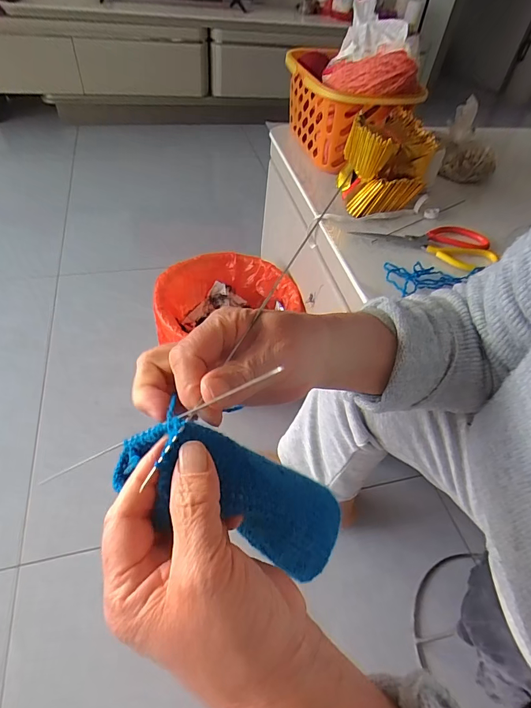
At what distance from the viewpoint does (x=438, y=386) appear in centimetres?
33.5

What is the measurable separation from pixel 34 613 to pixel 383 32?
3.892 ft

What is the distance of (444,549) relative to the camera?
758mm

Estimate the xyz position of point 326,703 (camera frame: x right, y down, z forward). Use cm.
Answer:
(2.4, 14.0, 15.8)

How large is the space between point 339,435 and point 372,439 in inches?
1.92

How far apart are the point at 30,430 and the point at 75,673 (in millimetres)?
442

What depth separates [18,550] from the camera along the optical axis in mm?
681

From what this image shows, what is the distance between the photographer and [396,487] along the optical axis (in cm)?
84.7

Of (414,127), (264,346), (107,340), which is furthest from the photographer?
(107,340)

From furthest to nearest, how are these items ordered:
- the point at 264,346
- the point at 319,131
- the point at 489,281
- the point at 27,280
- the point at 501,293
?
the point at 27,280 > the point at 319,131 > the point at 489,281 > the point at 501,293 > the point at 264,346

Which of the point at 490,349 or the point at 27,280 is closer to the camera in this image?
the point at 490,349

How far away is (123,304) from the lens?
1.151 metres

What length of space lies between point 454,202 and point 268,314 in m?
0.753

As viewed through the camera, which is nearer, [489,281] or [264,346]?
[264,346]

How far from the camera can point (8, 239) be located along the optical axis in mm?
1431

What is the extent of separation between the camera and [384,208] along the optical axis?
0.687 m

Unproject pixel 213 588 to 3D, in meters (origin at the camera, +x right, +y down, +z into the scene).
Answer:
(-0.020, 0.091, 0.153)

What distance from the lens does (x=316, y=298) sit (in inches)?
28.73

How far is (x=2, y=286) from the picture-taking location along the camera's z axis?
1.149 meters

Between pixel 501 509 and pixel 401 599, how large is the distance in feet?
1.676

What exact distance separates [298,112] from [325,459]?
29.34 inches

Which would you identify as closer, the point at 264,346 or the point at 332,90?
the point at 264,346

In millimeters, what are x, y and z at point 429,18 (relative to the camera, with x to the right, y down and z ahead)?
(900, -1836, 2162)
